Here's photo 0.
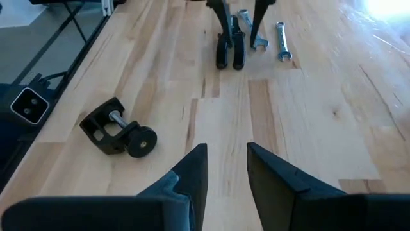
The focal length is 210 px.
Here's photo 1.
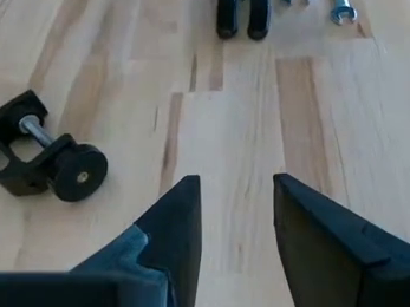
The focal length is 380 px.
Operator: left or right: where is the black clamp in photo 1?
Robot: left
